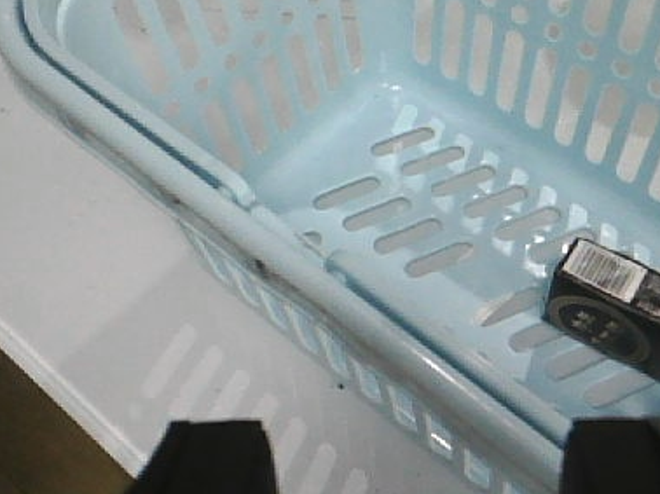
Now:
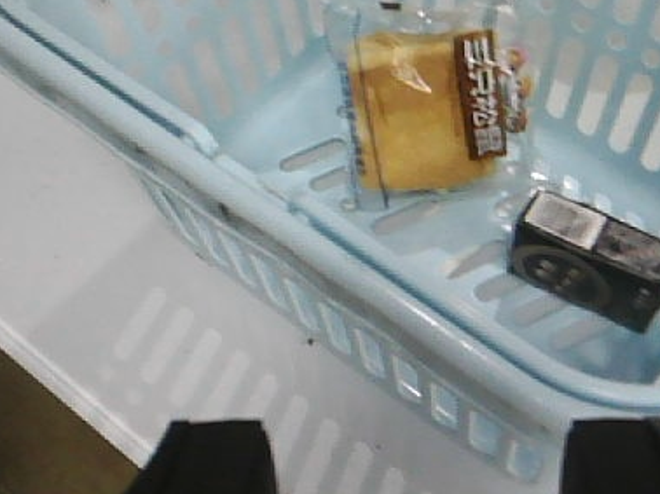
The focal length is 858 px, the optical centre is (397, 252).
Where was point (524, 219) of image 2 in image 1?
[562, 268]
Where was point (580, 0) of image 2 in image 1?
[623, 47]
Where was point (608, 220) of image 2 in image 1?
[649, 273]
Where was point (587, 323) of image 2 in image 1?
[625, 379]
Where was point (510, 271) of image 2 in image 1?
[546, 320]
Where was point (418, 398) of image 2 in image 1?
[449, 453]
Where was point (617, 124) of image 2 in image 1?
[657, 173]
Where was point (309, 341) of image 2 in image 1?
[340, 386]
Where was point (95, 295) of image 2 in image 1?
[123, 330]
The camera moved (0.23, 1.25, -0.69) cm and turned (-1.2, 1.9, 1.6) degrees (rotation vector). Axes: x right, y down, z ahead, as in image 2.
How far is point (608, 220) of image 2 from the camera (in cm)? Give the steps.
In image 1: (649, 273)
Lens distortion: small
Without the rotation = (649, 273) rotated by (1.2, -1.9, -1.6) degrees = (619, 248)
Disparity in y = 248 - 220 = 28 px
Pixels from centre = 248 - 252 = -4 px
Depth = (focal length * move down - pixels from centre * move ahead) / disparity = (858 * 1.25 - (-4) * (-0.69)) / 28 = (1072.5 - 2.76) / 28 = 1069.74 / 28 = 38.2 cm
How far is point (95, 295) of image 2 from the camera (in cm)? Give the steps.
In image 1: (123, 330)
Lens distortion: small
Without the rotation = (123, 330) rotated by (1.2, -1.9, -1.6) degrees = (94, 321)
Disparity in y = 321 - 295 = 26 px
Pixels from centre = 321 - 252 = 69 px
Depth = (focal length * move down - pixels from centre * move ahead) / disparity = (858 * 1.25 - 69 * (-0.69)) / 26 = (1072.5 - (-47.61)) / 26 = 1120.11 / 26 = 43.1 cm
